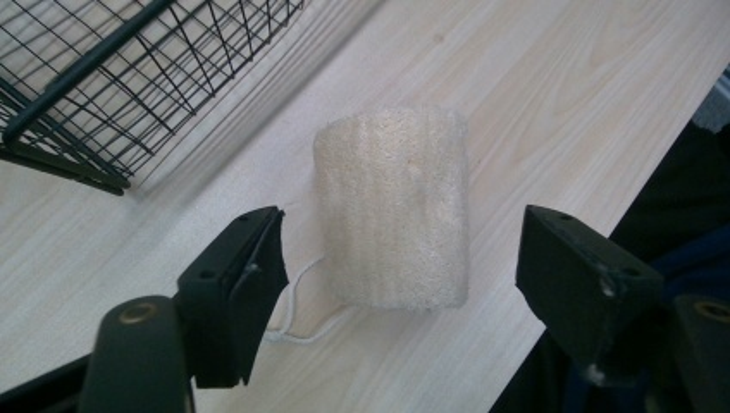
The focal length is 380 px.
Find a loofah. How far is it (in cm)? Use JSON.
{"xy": [388, 152], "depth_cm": 13.5}
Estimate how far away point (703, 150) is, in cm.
30.1
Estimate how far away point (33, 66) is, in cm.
17.3
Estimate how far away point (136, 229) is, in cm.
17.4
